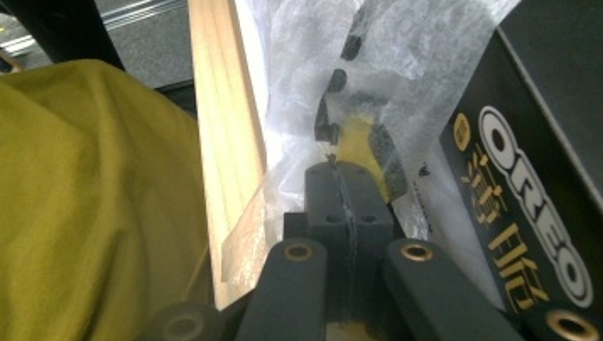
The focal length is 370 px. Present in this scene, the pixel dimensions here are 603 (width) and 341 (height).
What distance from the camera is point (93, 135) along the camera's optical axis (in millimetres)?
218

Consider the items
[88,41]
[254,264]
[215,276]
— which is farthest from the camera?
[88,41]

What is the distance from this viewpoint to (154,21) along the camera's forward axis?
1.22 meters

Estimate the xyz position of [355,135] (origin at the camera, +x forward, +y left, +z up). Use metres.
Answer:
(0.100, -0.015, 0.009)

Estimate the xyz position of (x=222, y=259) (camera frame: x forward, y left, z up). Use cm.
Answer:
(12.2, 2.6, -3.0)

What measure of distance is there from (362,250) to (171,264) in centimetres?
13.8

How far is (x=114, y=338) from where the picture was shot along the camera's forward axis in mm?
155

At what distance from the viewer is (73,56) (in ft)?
1.25

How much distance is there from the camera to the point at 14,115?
8.72 inches

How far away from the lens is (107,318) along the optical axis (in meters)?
0.16

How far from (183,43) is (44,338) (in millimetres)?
1149

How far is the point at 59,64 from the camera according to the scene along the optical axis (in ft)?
0.92

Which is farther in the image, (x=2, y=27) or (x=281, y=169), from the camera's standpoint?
(x=2, y=27)

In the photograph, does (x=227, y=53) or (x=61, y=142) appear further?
(x=61, y=142)

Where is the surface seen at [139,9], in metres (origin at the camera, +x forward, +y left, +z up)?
(1.269, 0.564, 0.561)

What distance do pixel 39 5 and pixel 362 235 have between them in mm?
392

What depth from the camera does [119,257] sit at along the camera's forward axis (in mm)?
169

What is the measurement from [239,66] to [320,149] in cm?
7.9

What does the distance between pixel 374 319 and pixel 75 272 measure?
14.5 cm

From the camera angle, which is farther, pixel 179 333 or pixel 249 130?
pixel 249 130

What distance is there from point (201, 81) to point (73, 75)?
16.4 cm

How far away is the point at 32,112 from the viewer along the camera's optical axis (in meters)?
0.23

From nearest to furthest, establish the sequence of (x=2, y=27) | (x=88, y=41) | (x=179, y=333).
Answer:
1. (x=179, y=333)
2. (x=88, y=41)
3. (x=2, y=27)
